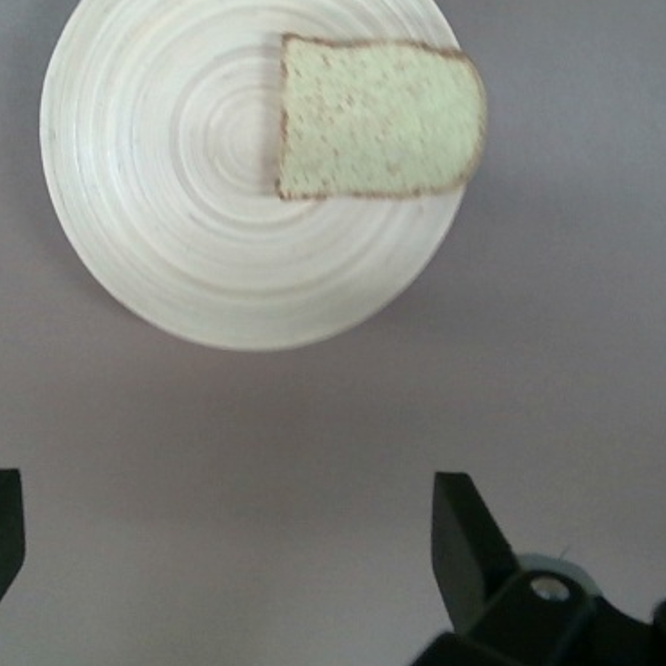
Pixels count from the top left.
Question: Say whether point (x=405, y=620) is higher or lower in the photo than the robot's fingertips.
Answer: lower

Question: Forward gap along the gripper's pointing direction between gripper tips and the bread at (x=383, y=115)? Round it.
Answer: around 33 cm

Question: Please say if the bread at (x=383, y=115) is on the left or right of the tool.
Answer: right

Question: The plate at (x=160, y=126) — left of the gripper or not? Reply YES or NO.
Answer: YES

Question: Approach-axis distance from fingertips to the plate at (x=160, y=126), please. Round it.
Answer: around 34 cm

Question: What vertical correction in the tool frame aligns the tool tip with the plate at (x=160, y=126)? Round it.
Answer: 12 cm up

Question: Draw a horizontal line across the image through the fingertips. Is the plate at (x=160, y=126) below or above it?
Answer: above

